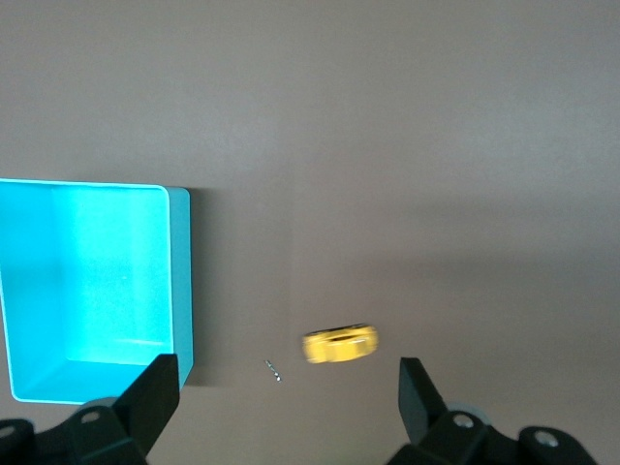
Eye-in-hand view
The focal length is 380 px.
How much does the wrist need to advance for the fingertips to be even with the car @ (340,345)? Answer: 40.9 cm
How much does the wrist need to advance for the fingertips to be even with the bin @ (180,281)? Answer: 38.5 cm
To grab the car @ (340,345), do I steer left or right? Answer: right
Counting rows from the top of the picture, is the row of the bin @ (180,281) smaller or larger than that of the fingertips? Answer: smaller
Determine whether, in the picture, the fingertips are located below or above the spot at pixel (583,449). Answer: above
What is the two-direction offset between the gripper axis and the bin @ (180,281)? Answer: left by 18.5 cm, then down by 3.8 cm
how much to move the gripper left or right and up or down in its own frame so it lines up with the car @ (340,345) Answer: right by 5.2 cm, then down by 14.3 cm
